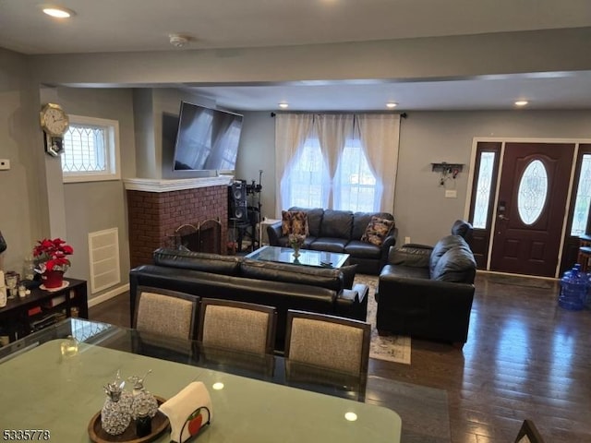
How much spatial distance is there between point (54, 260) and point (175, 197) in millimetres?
1805

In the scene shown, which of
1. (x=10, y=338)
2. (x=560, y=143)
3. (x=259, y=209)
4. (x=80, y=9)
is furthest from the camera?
(x=259, y=209)

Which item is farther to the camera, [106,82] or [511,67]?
[106,82]

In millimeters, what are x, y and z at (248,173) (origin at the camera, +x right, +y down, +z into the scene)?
(-884, -919, 7164)

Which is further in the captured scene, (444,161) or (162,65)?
(444,161)

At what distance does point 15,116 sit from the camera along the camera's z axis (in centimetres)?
315

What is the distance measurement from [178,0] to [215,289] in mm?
1942

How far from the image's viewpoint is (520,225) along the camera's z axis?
19.0 feet

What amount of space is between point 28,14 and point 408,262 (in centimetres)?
425

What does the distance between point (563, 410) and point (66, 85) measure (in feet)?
15.0

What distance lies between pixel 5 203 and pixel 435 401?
11.4 ft

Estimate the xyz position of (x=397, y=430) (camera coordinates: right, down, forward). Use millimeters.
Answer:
(382, 782, 1413)

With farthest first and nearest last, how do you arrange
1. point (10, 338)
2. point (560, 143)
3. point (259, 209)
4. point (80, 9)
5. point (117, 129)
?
point (259, 209) > point (560, 143) > point (117, 129) > point (10, 338) > point (80, 9)

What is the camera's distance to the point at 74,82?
3.15m

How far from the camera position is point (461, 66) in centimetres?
234

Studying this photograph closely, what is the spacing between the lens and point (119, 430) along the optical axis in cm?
128

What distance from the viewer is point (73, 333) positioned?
216cm

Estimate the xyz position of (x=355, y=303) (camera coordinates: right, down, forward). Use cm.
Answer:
(44, 60, 276)

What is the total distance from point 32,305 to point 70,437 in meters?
2.13

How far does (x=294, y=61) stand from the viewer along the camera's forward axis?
2637mm

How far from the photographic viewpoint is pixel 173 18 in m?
2.22

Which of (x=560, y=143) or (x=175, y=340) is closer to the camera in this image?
(x=175, y=340)

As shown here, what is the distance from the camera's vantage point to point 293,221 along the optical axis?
6.24m
